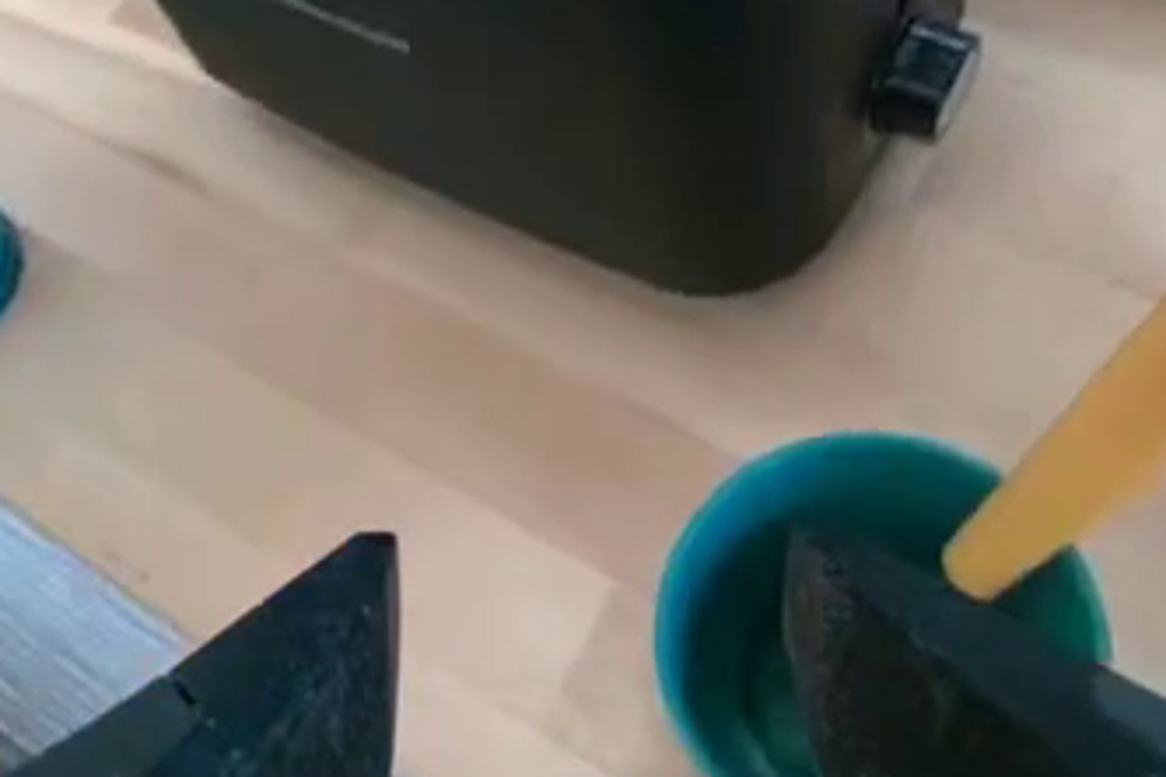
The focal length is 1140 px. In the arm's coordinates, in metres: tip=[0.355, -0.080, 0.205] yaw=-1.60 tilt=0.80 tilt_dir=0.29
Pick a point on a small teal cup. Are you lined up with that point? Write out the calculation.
Small teal cup: pixel (751, 680)
Where the gripper would land, going straight down: (767, 755)
Gap right in the picture ≈ -0.003 m
Gap up in the picture ≈ 0.018 m
Picture right, in the arm's axes = (cos(yaw), sin(yaw)) = (cos(-1.60), sin(-1.60)) = (-0.029, -1.000)
Picture up, in the arm's axes = (-sin(yaw), cos(yaw)) = (1.000, -0.029)
Move = gap right * picture right + gap up * picture up = -0.003 * (-0.029, -1.000) + 0.018 * (1.000, -0.029) = (0.018, 0.002) m
Goal = tip + move = (0.355, -0.080) + (0.018, 0.002) = (0.373, -0.078) m
Distance to move = sqrt(0.018^2 + 0.002^2) = 0.018 m
Lined up (within 0.02 m)? 0.018 < 0.02, so yes
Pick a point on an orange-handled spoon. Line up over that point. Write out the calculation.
Orange-handled spoon: pixel (1157, 414)
Where the gripper would land, going straight down: (767, 755)
Gap right in the picture ≈ 0.070 m
Gap up in the picture ≈ 0.037 m
Picture right, in the arm's axes = (cos(yaw), sin(yaw)) = (cos(-1.60), sin(-1.60)) = (-0.029, -1.000)
Picture up, in the arm's axes = (-sin(yaw), cos(yaw)) = (1.000, -0.029)
Move = gap right * picture right + gap up * picture up = 0.070 * (-0.029, -1.000) + 0.037 * (1.000, -0.029) = (0.035, -0.071) m
Goal = tip + move = (0.355, -0.080) + (0.035, -0.071) = (0.390, -0.151) m
Distance to move = sqrt(0.035^2 + (-0.071)^2) = 0.079 m
Lined up to begin with (within 0.02 m)? 0.079 >= 0.02, so no
